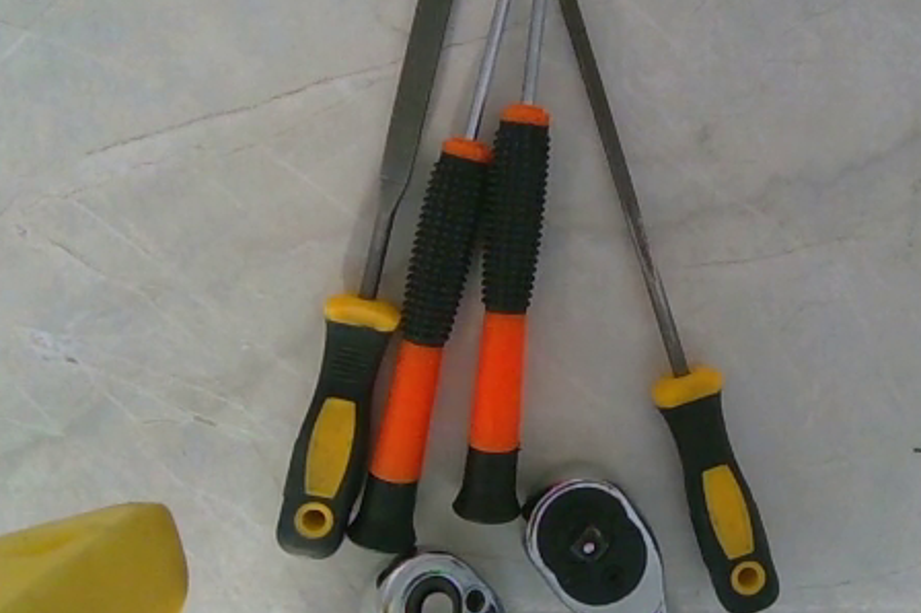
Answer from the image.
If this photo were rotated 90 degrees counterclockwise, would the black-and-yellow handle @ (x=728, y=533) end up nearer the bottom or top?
Top.
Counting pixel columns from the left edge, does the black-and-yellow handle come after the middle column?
Yes.
